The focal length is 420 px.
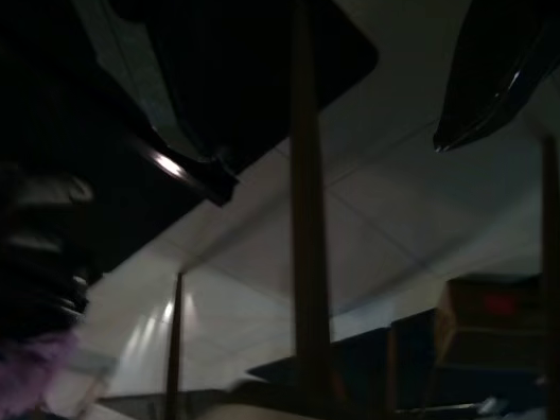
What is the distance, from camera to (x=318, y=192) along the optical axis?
0.579 meters

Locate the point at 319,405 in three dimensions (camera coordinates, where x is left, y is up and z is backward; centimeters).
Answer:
(-3.1, -15.1, -32.5)

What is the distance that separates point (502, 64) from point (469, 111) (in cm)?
1.7

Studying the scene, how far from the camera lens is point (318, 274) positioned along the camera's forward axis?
0.513 metres

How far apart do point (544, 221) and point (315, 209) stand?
1.776 feet

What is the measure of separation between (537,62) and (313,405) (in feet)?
1.005

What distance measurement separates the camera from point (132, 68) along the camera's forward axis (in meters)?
0.075

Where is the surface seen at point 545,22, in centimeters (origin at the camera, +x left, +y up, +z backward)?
(-4.4, 3.1, -6.9)

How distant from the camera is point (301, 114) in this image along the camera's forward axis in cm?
64.2

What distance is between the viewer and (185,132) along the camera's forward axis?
0.312 ft

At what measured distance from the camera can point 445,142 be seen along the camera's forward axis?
11.2 cm

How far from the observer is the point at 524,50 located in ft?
0.239

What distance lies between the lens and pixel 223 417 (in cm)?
31.5

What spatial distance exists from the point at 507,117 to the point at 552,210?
89.4 centimetres

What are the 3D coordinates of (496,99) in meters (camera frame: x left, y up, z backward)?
(-0.043, 0.022, -0.083)

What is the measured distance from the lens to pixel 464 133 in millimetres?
99

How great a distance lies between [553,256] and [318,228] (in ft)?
1.700

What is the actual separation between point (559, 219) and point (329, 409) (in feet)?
2.368
